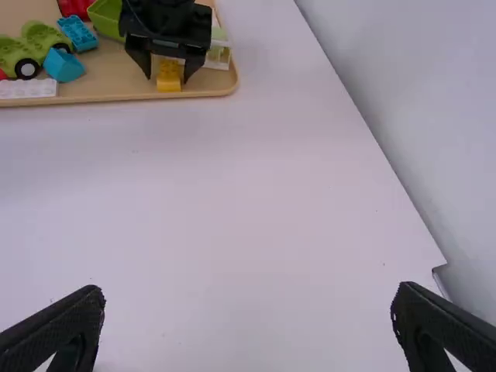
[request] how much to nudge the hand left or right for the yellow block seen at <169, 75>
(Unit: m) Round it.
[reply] Just about 0.11 metres to the left.
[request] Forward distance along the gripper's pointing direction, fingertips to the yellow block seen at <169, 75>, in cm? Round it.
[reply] 38 centimetres in the pointing direction.
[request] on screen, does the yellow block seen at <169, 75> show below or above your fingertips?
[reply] The yellow block seen at <169, 75> appears above the fingertips in the image.
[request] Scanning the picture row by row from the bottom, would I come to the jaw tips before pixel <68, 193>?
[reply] Yes.
